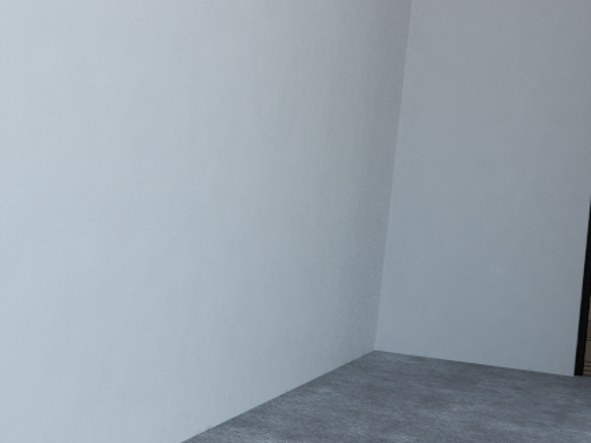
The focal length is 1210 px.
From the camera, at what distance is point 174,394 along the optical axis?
2.86 m

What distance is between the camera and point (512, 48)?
14.9 feet

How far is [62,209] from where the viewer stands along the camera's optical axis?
225 cm

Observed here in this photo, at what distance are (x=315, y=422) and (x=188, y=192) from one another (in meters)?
0.82

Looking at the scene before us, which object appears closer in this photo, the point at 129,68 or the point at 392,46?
the point at 129,68

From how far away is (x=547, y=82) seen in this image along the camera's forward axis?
14.8 ft

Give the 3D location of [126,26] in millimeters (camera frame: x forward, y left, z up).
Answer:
(2385, 324, 378)

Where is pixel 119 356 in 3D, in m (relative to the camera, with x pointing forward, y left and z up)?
(2.55, 0.35, -0.27)

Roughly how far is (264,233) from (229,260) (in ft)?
0.82

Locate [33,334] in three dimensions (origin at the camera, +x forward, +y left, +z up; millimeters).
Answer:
(2211, 447, -192)

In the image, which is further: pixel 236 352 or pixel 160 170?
pixel 236 352

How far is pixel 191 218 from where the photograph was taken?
2.82 meters

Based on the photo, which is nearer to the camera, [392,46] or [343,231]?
[343,231]

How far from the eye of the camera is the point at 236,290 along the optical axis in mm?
3166

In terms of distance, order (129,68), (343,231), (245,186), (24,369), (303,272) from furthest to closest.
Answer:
(343,231) > (303,272) > (245,186) > (129,68) > (24,369)

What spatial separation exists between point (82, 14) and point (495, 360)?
278 cm

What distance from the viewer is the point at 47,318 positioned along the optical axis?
2.25 metres

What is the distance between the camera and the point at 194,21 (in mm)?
2689

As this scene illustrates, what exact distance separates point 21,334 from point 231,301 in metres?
1.01

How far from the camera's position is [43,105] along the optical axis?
2.13m

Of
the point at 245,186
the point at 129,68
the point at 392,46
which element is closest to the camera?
the point at 129,68

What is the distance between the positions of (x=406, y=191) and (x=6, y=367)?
272 centimetres

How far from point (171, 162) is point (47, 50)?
0.60 meters
